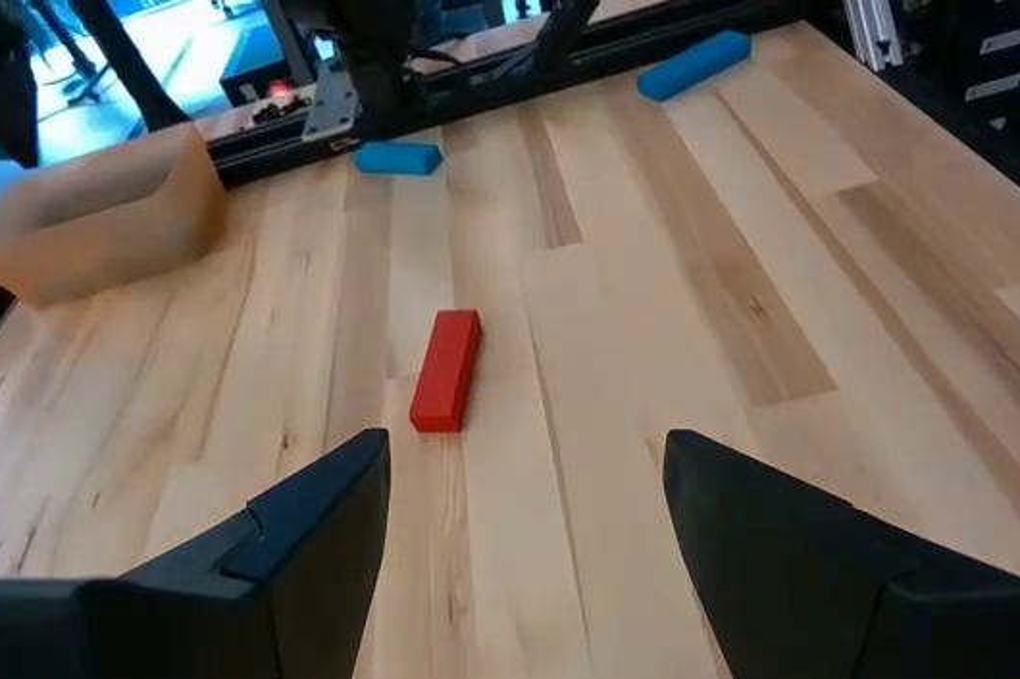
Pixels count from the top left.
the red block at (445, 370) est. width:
0.028 meters
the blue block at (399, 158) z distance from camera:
0.508 meters
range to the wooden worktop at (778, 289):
0.329 meters
